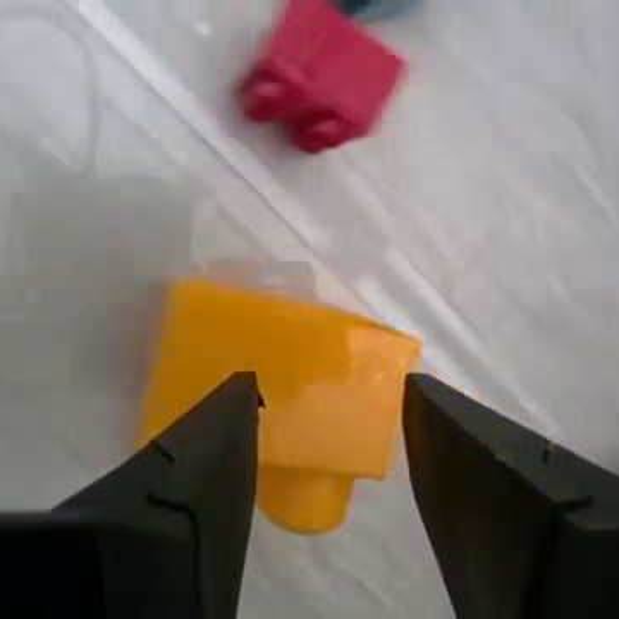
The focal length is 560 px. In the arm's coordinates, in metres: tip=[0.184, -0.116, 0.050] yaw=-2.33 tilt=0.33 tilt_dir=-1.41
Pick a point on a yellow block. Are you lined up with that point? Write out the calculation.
Yellow block: pixel (289, 404)
Going straight down, the gripper lands at: (295, 377)
Offset right in the picture ≈ -0.001 m
Offset up in the picture ≈ -0.006 m
Picture right, in the arm's axes = (cos(yaw), sin(yaw)) = (cos(-2.33), sin(-2.33)) = (-0.688, -0.725)
Picture up, in the arm's axes = (-sin(yaw), cos(yaw)) = (0.725, -0.688)
Move = offset right × picture right + offset up × picture up = -0.001 × (-0.688, -0.725) + (-0.006) × (0.725, -0.688) = (-0.004, 0.005) m
Target = tip + move = (0.184, -0.116) + (-0.004, 0.005) = (0.180, -0.111) m
Distance to move = √((-0.004)² + 0.005²) = 0.006 m
Lined up (within 0.02 m)? 0.006 < 0.02, so yes
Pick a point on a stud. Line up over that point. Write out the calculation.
Stud: pixel (306, 499)
Going straight down, the gripper lands at: (295, 377)
Offset right in the picture ≈ 0.004 m
Offset up in the picture ≈ -0.032 m
Picture right, in the arm's axes = (cos(yaw), sin(yaw)) = (cos(-2.33), sin(-2.33)) = (-0.688, -0.725)
Picture up, in the arm's axes = (-sin(yaw), cos(yaw)) = (0.725, -0.688)
Move = offset right × picture right + offset up × picture up = 0.004 × (-0.688, -0.725) + (-0.032) × (0.725, -0.688) = (-0.026, 0.019) m
Target = tip + move = (0.184, -0.116) + (-0.026, 0.019) = (0.158, -0.097) m
Distance to move = √((-0.026)² + 0.019²) = 0.032 m
Lined up to begin with (within 0.02 m)? 0.032 ≥ 0.02, so no
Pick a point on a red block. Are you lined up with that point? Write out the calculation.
Red block: pixel (322, 73)
Going straight down, the gripper lands at: (295, 377)
Offset right in the picture ≈ 0.007 m
Offset up in the picture ≈ 0.070 m
Picture right, in the arm's axes = (cos(yaw), sin(yaw)) = (cos(-2.33), sin(-2.33)) = (-0.688, -0.725)
Picture up, in the arm's axes = (-sin(yaw), cos(yaw)) = (0.725, -0.688)
Move = offset right × picture right + offset up × picture up = 0.007 × (-0.688, -0.725) + 0.070 × (0.725, -0.688) = (0.046, -0.053) m
Target = tip + move = (0.184, -0.116) + (0.046, -0.053) = (0.230, -0.169) m
Distance to move = √(0.046² + (-0.053)²) = 0.070 m
Lined up (within 0.02 m)? 0.070 ≥ 0.02, so no
